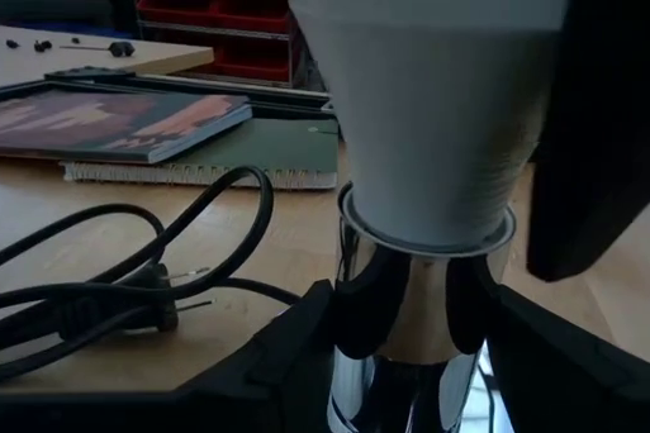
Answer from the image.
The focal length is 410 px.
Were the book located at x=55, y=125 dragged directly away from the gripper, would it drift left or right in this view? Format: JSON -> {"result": "left"}
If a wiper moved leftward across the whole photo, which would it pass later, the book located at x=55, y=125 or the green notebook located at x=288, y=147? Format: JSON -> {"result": "the book"}
